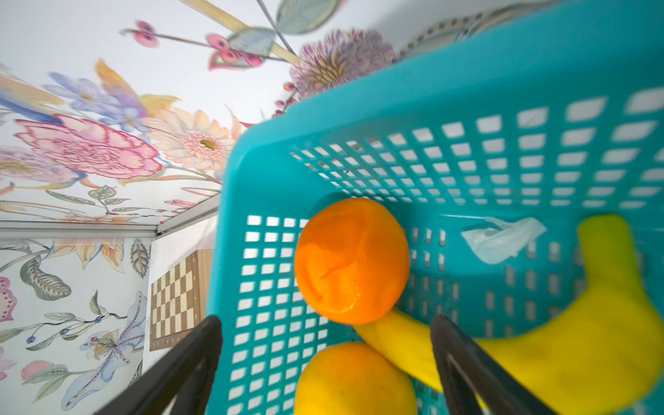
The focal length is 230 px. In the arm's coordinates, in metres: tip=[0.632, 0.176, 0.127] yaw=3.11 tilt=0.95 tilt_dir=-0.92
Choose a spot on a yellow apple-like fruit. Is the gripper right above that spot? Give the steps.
Yellow apple-like fruit: pixel (353, 380)
Spot straight below the gripper: (380, 306)
Error right in the picture ≈ -0.015 m
Error up in the picture ≈ -0.037 m
Picture right, in the arm's axes = (cos(yaw), sin(yaw)) = (cos(3.11), sin(3.11)) = (-1.000, 0.032)
Picture up, in the arm's axes = (-sin(yaw), cos(yaw)) = (-0.032, -1.000)
Move = error right × picture right + error up × picture up = -0.015 × (-1.000, 0.032) + (-0.037) × (-0.032, -1.000) = (0.016, 0.037) m
New position = tip + move = (0.632, 0.176) + (0.016, 0.037) = (0.648, 0.213) m
Length of the move = √(0.016² + 0.037²) = 0.040 m
Lined up (within 0.02 m)? 0.040 ≥ 0.02, so no
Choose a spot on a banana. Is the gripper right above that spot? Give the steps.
Banana: pixel (575, 341)
Spot straight below the gripper: (380, 306)
Error right in the picture ≈ 0.078 m
Error up in the picture ≈ -0.006 m
Picture right, in the arm's axes = (cos(yaw), sin(yaw)) = (cos(3.11), sin(3.11)) = (-1.000, 0.032)
Picture up, in the arm's axes = (-sin(yaw), cos(yaw)) = (-0.032, -1.000)
Move = error right × picture right + error up × picture up = 0.078 × (-1.000, 0.032) + (-0.006) × (-0.032, -1.000) = (-0.078, 0.008) m
New position = tip + move = (0.632, 0.176) + (-0.078, 0.008) = (0.554, 0.184) m
Length of the move = √((-0.078)² + 0.008²) = 0.078 m
Lined up (within 0.02 m)? 0.078 ≥ 0.02, so no
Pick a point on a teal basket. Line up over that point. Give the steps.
Teal basket: pixel (431, 90)
Spot straight below the gripper: (380, 306)
Error right in the picture ≈ 0.053 m
Error up in the picture ≈ 0.075 m
Picture right, in the arm's axes = (cos(yaw), sin(yaw)) = (cos(3.11), sin(3.11)) = (-1.000, 0.032)
Picture up, in the arm's axes = (-sin(yaw), cos(yaw)) = (-0.032, -1.000)
Move = error right × picture right + error up × picture up = 0.053 × (-1.000, 0.032) + 0.075 × (-0.032, -1.000) = (-0.055, -0.073) m
New position = tip + move = (0.632, 0.176) + (-0.055, -0.073) = (0.577, 0.103) m
Length of the move = √((-0.055)² + (-0.073)²) = 0.091 m
Already lined up (within 0.02 m)? 0.091 ≥ 0.02, so no
